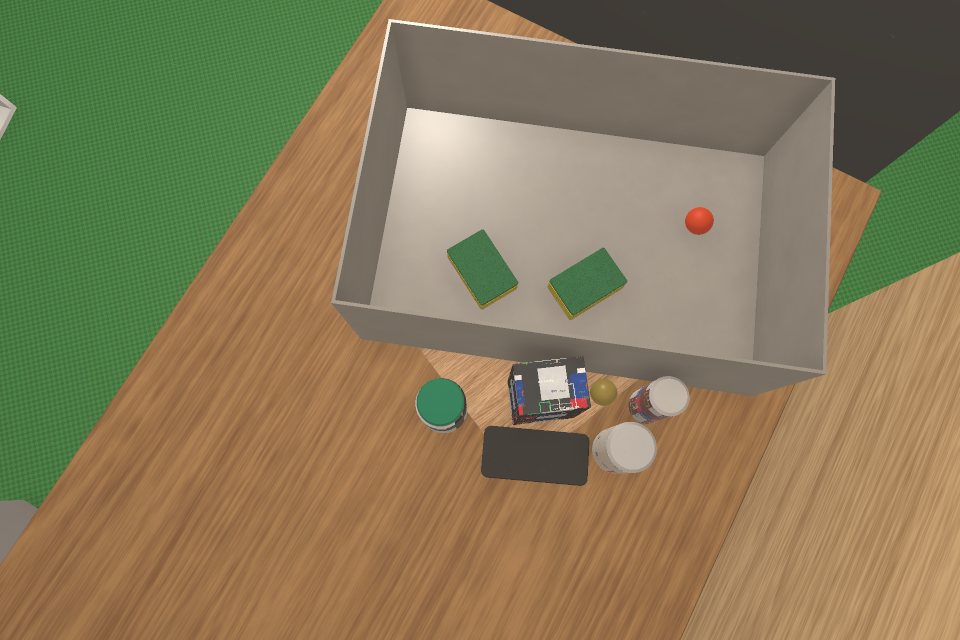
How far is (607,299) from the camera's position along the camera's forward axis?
41.43 inches

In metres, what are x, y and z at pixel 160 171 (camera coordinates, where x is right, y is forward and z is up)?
(-0.962, 2.042, 0.447)

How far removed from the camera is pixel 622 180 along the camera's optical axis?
1.098 metres

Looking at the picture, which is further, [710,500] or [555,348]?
[710,500]

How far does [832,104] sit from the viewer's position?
889mm

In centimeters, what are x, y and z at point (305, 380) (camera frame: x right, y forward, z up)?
(-26.4, 102.4, -9.1)

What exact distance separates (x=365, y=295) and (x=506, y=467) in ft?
1.072

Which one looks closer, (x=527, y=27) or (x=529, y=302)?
(x=529, y=302)

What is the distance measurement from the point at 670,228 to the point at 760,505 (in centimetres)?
67.3

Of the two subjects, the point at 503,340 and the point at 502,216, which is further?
the point at 502,216

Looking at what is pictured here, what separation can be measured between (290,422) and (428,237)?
1.158 feet

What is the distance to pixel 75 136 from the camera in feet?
6.779

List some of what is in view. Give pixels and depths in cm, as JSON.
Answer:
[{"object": "can", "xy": [624, 448], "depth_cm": 88.4}, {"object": "box", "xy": [548, 390], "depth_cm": 86.3}]

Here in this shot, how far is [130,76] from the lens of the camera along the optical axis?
83.21 inches

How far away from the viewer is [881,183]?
2.044m

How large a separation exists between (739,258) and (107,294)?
1.726 metres

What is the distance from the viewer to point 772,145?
3.523 feet

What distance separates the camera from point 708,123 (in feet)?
3.412
